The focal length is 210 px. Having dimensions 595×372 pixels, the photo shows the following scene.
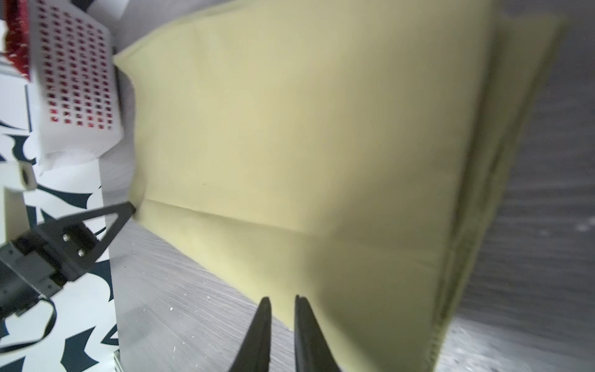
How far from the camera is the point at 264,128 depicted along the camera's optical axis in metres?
0.113

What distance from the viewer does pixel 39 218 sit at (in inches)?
20.67

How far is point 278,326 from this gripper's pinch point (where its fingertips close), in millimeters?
76

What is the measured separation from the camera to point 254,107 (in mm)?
115

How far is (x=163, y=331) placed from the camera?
0.329 metres

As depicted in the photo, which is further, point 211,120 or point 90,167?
point 90,167

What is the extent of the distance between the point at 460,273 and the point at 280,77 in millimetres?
115

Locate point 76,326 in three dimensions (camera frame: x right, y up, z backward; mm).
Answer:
(-562, -351, -562)

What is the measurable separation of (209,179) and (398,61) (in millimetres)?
127

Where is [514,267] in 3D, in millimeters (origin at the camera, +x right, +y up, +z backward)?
(87, -28, -79)

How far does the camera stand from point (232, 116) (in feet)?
0.418

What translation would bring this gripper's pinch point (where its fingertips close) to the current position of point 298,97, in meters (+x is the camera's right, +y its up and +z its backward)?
(0.008, 0.091, -0.005)

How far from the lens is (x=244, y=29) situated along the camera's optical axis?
114mm

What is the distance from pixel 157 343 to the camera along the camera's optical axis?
1.158 feet

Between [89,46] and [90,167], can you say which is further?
[90,167]

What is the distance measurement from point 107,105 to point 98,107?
0.014 meters

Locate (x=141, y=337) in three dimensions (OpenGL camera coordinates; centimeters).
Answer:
(-28.7, -28.0, -41.8)

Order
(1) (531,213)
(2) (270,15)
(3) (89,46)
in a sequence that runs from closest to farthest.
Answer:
(1) (531,213) → (2) (270,15) → (3) (89,46)

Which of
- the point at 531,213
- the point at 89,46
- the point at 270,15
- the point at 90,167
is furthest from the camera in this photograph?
the point at 90,167

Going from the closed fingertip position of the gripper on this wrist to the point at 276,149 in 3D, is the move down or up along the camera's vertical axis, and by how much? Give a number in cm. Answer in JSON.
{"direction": "up", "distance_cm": 6.9}

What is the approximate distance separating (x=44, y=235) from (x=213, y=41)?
0.262 metres

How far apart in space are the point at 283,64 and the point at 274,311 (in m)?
0.132

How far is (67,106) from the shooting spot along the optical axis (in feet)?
1.041

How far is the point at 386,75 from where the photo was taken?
0.081 m

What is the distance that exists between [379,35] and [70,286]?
0.832 m

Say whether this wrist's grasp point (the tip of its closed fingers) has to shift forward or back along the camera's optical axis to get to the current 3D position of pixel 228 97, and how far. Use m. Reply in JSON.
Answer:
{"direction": "forward", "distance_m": 0.034}

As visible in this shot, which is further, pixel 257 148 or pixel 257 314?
pixel 257 148
